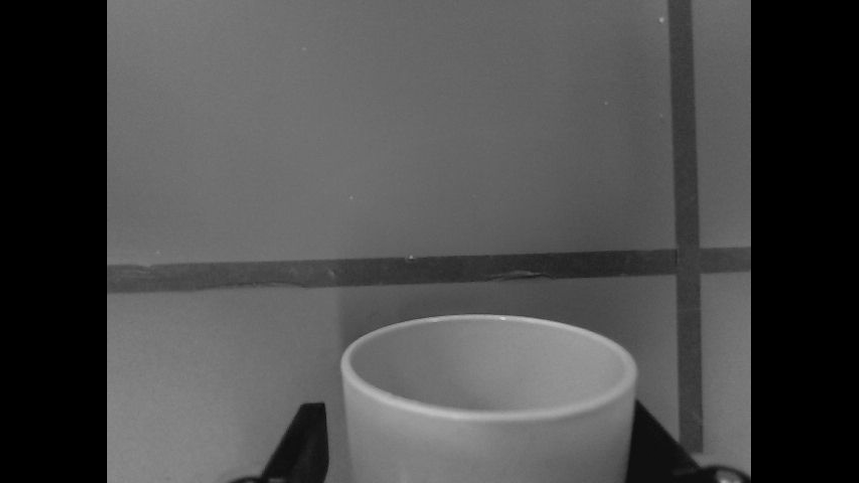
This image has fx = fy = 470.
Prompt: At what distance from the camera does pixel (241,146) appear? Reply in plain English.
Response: The camera is 16.2 centimetres from pixel (241,146).

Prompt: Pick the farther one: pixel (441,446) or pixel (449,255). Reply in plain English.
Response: It would be pixel (449,255).

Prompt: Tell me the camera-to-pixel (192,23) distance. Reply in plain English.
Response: The camera is 16.0 centimetres from pixel (192,23).

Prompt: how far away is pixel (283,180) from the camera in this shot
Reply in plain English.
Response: 16.4 centimetres from the camera.

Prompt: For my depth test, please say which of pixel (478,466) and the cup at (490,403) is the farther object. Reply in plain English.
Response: Looks like the cup at (490,403).

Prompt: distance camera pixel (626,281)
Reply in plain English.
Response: Depth: 17.8 centimetres.

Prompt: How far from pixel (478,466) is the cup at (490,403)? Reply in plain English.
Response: 5.5 centimetres or so.

